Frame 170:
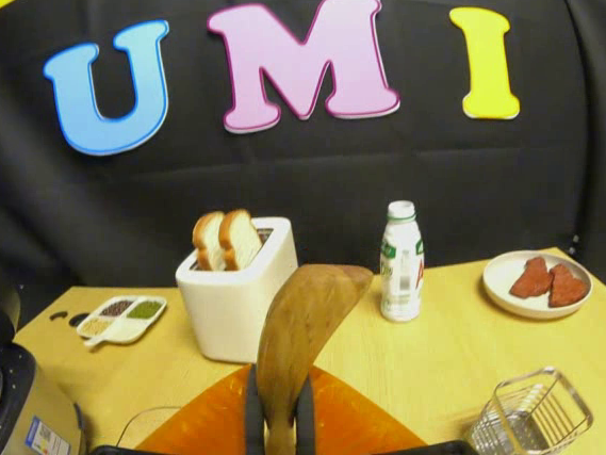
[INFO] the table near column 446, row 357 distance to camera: 40.3cm
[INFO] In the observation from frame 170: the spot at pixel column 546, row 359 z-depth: 33.7cm
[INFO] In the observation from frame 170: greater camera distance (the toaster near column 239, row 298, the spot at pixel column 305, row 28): The spot at pixel column 305, row 28
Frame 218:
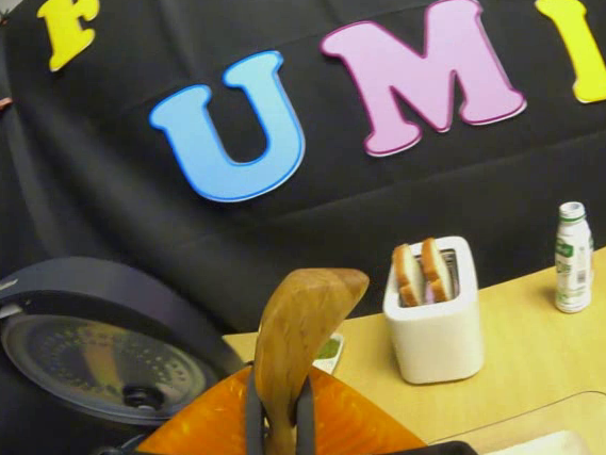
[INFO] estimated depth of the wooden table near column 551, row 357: 37.5cm
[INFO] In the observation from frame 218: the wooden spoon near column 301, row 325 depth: 11.2cm
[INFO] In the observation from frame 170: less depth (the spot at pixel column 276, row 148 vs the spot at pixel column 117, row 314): The spot at pixel column 117, row 314
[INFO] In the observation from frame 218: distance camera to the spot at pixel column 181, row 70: 63.1cm
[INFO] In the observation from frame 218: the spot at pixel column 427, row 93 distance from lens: 60.1cm
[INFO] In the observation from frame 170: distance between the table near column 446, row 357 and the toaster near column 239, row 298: 29.1cm
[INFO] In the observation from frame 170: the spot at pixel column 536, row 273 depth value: 49.8cm
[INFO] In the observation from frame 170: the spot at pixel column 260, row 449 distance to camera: 7.6cm
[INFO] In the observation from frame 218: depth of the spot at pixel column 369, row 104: 62.8cm
